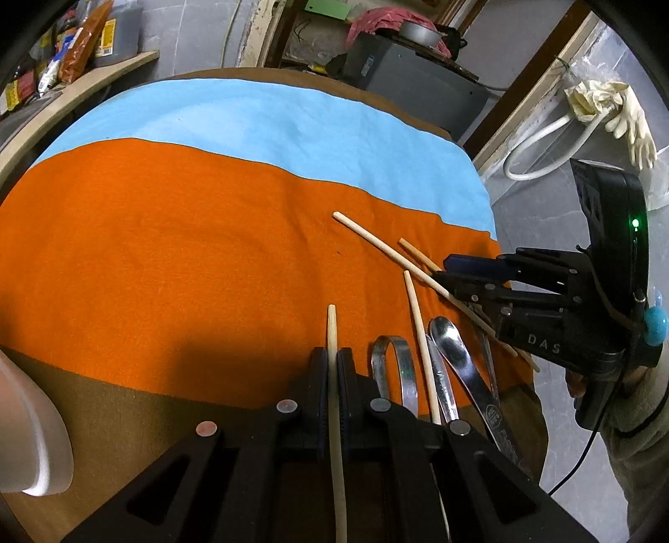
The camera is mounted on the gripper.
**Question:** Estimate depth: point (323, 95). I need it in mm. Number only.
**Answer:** 225

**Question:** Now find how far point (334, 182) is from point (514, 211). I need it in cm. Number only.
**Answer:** 75.7

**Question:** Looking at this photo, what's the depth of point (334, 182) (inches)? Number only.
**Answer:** 6.9

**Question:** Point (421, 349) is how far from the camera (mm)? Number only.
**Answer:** 139

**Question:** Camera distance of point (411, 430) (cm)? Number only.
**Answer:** 6.3

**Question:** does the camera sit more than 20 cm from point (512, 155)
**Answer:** yes

